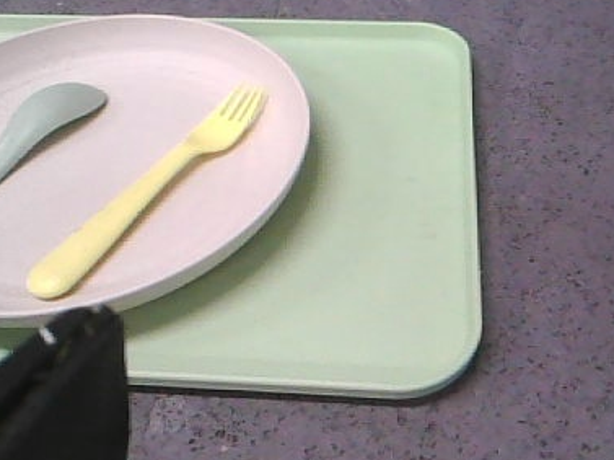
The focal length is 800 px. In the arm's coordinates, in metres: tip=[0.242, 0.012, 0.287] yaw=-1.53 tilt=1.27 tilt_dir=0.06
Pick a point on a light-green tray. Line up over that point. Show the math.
Light-green tray: pixel (352, 297)
Where the gripper would land: below the image
Error right in the image ≈ -0.017 m
Error up in the image ≈ 0.162 m
Image right, in the arm's axes = (cos(yaw), sin(yaw)) = (cos(-1.53), sin(-1.53)) = (0.041, -0.999)
Image up, in the arm's axes = (-sin(yaw), cos(yaw)) = (0.999, 0.041)
Move = error right * image right + error up * image up = -0.017 * (0.041, -0.999) + 0.162 * (0.999, 0.041) = (0.161, 0.024) m
New position = tip + move = (0.242, 0.012) + (0.161, 0.024) = (0.403, 0.036) m
Distance to move = sqrt(0.161^2 + 0.024^2) = 0.163 m
Lined up before moving (within 0.02 m)? 0.163 >= 0.02, so no
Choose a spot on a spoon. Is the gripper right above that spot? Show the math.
Spoon: pixel (52, 108)
Where the gripper would land: below the image
Error right in the image ≈ -0.179 m
Error up in the image ≈ 0.285 m
Image right, in the arm's axes = (cos(yaw), sin(yaw)) = (cos(-1.53), sin(-1.53)) = (0.041, -0.999)
Image up, in the arm's axes = (-sin(yaw), cos(yaw)) = (0.999, 0.041)
Move = error right * image right + error up * image up = -0.179 * (0.041, -0.999) + 0.285 * (0.999, 0.041) = (0.277, 0.191) m
New position = tip + move = (0.242, 0.012) + (0.277, 0.191) = (0.519, 0.203) m
Distance to move = sqrt(0.277^2 + 0.191^2) = 0.336 m
Lined up (within 0.02 m)? 0.336 >= 0.02, so no
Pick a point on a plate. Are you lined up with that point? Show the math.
Plate: pixel (165, 69)
Where the gripper would land: below the image
Error right in the image ≈ -0.128 m
Error up in the image ≈ 0.330 m
Image right, in the arm's axes = (cos(yaw), sin(yaw)) = (cos(-1.53), sin(-1.53)) = (0.041, -0.999)
Image up, in the arm's axes = (-sin(yaw), cos(yaw)) = (0.999, 0.041)
Move = error right * image right + error up * image up = -0.128 * (0.041, -0.999) + 0.330 * (0.999, 0.041) = (0.324, 0.141) m
New position = tip + move = (0.242, 0.012) + (0.324, 0.141) = (0.566, 0.153) m
Distance to move = sqrt(0.324^2 + 0.141^2) = 0.353 m
Lined up (within 0.02 m)? 0.353 >= 0.02, so no
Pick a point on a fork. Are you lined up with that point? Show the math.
Fork: pixel (62, 268)
Where the gripper would land: below the image
Error right in the image ≈ -0.145 m
Error up in the image ≈ 0.176 m
Image right, in the arm's axes = (cos(yaw), sin(yaw)) = (cos(-1.53), sin(-1.53)) = (0.041, -0.999)
Image up, in the arm's axes = (-sin(yaw), cos(yaw)) = (0.999, 0.041)
Move = error right * image right + error up * image up = -0.145 * (0.041, -0.999) + 0.176 * (0.999, 0.041) = (0.170, 0.152) m
New position = tip + move = (0.242, 0.012) + (0.170, 0.152) = (0.412, 0.164) m
Distance to move = sqrt(0.170^2 + 0.152^2) = 0.228 m
Lined up (within 0.02 m)? 0.228 >= 0.02, so no
